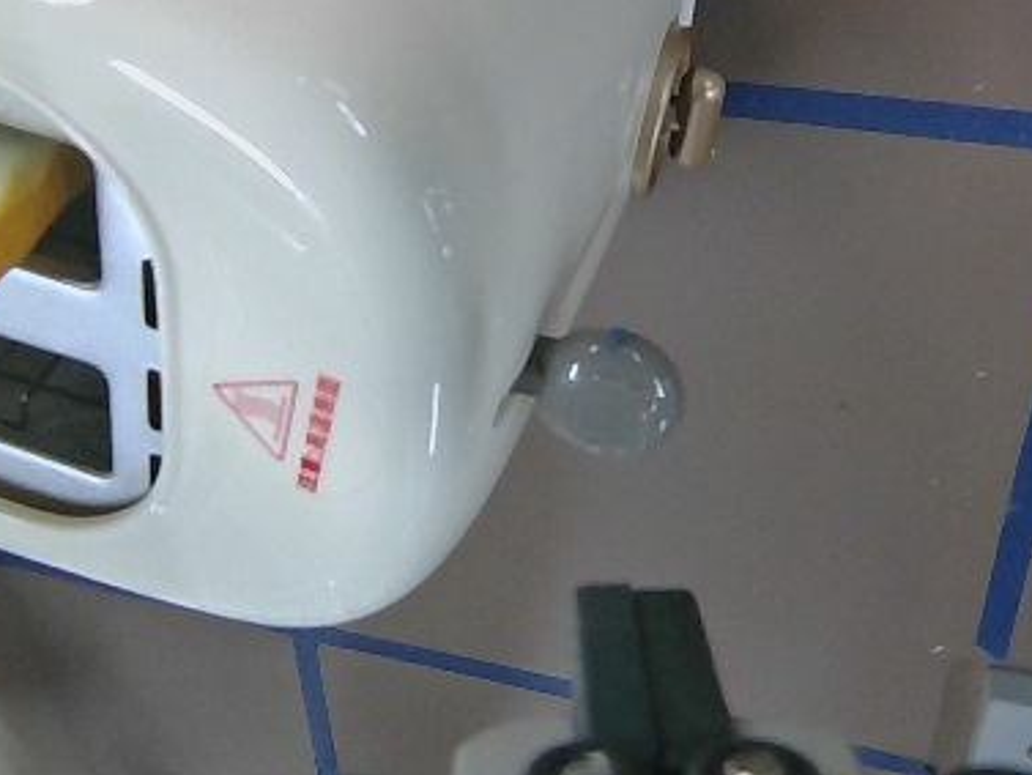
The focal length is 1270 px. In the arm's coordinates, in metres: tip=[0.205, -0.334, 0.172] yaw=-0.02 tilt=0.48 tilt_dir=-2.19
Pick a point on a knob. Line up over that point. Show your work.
Knob: pixel (611, 384)
Where the gripper would land: (795, 90)
Error right in the picture ≈ -0.013 m
Error up in the picture ≈ 0.008 m (as if seen from straight overhead; perspective puts the point's pixel below the landing spot)
Picture right, in the arm's axes = (cos(yaw), sin(yaw)) = (cos(-0.02), sin(-0.02)) = (1.000, -0.020)
Picture up, in the arm's axes = (-sin(yaw), cos(yaw)) = (0.020, 1.000)
Move = error right × picture right + error up × picture up = -0.013 × (1.000, -0.020) + 0.008 × (0.020, 1.000) = (-0.013, 0.008) m
Target = tip + move = (0.205, -0.334) + (-0.013, 0.008) = (0.192, -0.326) m
Distance to move = √((-0.013)² + 0.008²) = 0.015 m
Lined up before the move (within 0.02 m)? 0.015 < 0.02, so yes
